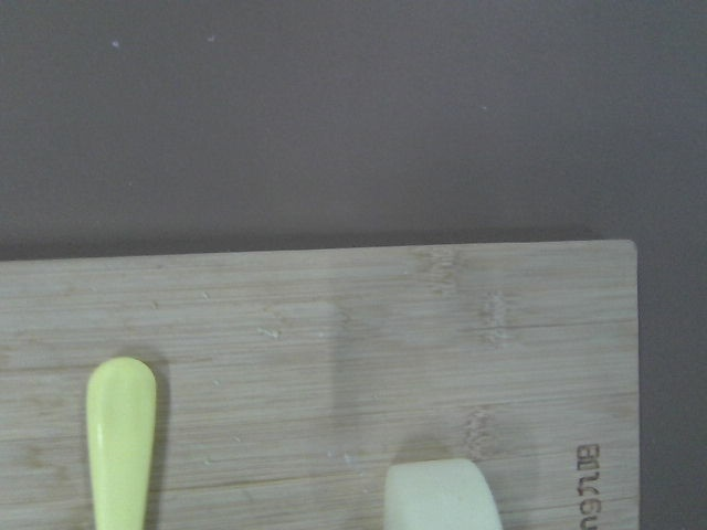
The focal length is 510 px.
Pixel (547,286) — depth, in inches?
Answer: 8.1 inches
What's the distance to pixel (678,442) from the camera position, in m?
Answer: 0.232 metres
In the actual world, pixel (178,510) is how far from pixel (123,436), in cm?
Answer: 3.6 centimetres
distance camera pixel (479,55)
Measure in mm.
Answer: 214 millimetres
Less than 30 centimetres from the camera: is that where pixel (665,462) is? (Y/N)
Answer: Y
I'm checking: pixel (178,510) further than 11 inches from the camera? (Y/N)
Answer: N
